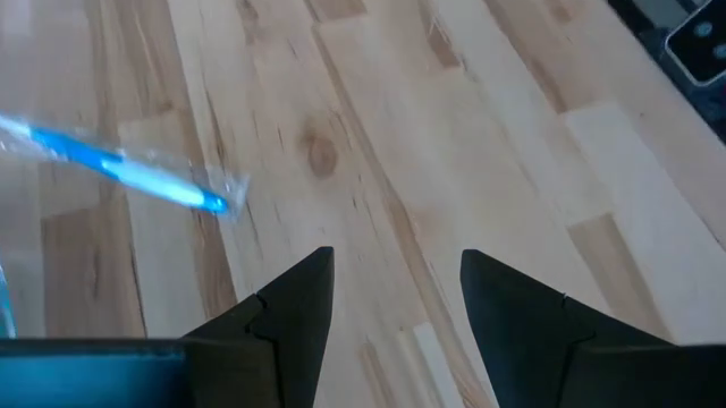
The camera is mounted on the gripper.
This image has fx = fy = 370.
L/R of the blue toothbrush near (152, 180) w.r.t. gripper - Left.
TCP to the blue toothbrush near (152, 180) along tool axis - 4 inches.
